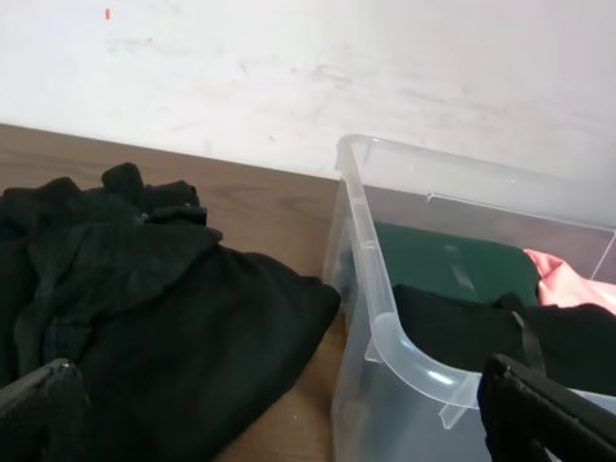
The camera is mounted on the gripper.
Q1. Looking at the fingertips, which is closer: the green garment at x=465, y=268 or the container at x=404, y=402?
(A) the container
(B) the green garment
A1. (A) the container

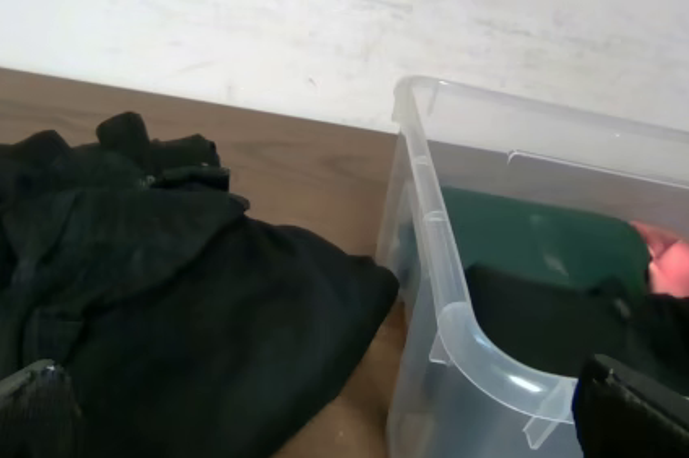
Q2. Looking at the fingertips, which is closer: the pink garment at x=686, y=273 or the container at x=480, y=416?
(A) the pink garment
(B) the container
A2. (B) the container

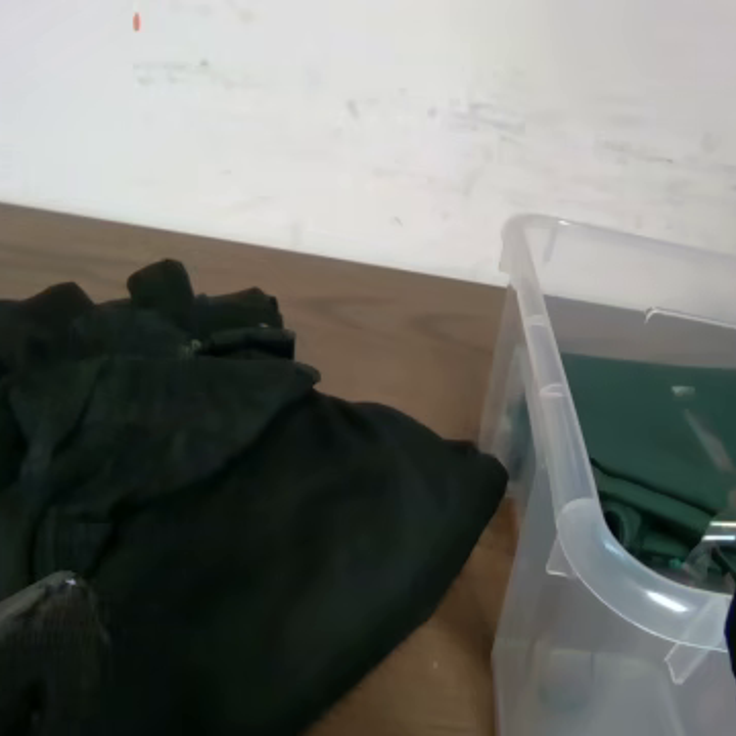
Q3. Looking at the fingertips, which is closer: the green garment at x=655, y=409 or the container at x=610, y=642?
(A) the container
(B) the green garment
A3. (A) the container

